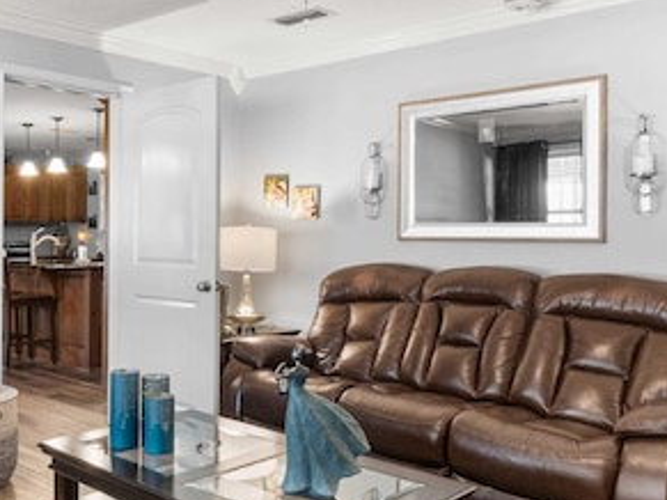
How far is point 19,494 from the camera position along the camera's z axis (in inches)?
140

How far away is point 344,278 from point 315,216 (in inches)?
28.9

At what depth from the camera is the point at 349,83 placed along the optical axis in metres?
5.10

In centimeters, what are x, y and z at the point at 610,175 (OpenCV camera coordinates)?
(137, -39, 410)

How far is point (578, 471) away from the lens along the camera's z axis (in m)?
2.96

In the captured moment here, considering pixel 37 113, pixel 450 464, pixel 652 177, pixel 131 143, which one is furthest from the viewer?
pixel 37 113

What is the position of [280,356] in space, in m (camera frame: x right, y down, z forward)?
(-0.31, 0.58, 4.24)

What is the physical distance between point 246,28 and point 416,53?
3.47 feet

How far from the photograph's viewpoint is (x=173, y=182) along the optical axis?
4473 mm

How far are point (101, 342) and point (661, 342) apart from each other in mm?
4476

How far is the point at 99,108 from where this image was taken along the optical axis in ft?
19.9

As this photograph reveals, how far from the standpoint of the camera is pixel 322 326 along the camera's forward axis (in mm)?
4531

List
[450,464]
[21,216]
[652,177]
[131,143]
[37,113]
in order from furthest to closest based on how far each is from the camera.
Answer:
[21,216], [37,113], [131,143], [652,177], [450,464]

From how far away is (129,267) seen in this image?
4.71 metres

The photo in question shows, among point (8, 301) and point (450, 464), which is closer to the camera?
point (450, 464)

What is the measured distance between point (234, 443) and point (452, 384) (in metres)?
1.49

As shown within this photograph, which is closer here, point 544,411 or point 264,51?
point 544,411

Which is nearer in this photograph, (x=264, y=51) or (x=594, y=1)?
(x=594, y=1)

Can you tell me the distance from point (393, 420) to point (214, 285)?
4.30ft

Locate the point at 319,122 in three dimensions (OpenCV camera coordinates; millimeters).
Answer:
(-114, -878, 5249)

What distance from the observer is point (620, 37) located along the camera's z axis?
4054 mm

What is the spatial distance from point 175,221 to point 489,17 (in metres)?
2.13

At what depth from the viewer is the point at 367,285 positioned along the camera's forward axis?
4543 millimetres
